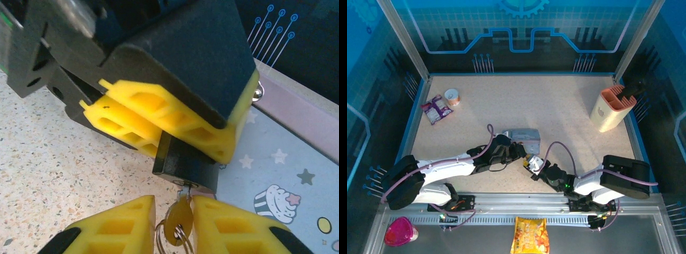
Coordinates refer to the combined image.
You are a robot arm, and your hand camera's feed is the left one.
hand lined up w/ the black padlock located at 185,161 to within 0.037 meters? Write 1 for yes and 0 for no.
1

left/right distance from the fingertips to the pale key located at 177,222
0.002 meters right

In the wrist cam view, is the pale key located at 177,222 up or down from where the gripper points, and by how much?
0.001 meters down

